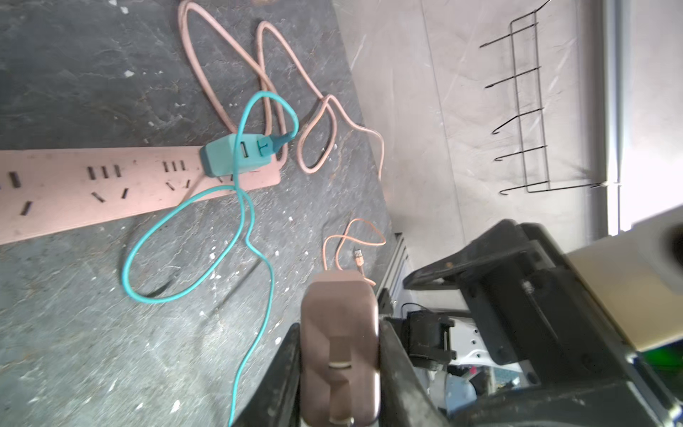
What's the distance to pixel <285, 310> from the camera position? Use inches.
12.1 inches
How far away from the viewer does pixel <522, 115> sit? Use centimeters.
52.2 centimeters
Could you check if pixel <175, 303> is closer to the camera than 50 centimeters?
yes
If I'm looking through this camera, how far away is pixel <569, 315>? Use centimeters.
12.1 centimeters
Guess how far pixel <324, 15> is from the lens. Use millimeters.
504 millimeters
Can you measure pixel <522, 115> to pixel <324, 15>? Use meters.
0.473 meters
